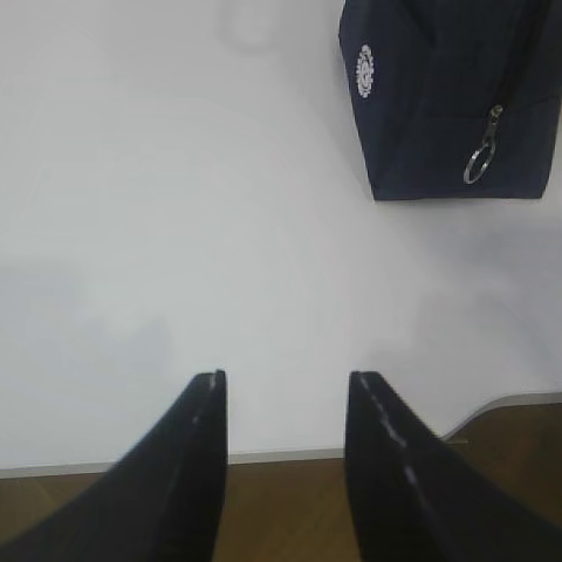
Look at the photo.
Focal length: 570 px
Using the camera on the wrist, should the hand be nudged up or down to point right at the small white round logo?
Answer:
up
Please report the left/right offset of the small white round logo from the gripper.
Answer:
right: 5.5 centimetres
